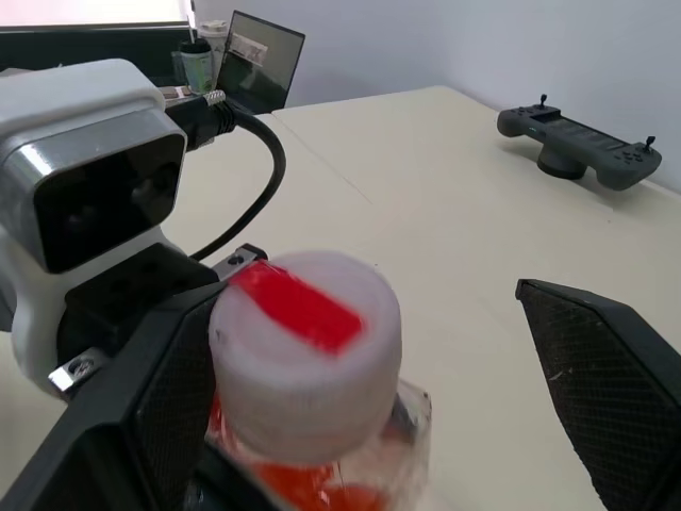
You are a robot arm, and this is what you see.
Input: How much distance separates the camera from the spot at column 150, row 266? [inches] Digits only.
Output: 5.6
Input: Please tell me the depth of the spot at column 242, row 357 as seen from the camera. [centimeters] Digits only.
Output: 8.2
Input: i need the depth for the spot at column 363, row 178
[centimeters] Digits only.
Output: 54.8
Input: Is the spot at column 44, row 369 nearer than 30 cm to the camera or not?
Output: Yes
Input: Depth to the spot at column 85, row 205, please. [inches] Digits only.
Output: 4.0
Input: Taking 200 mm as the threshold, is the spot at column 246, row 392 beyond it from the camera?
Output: No
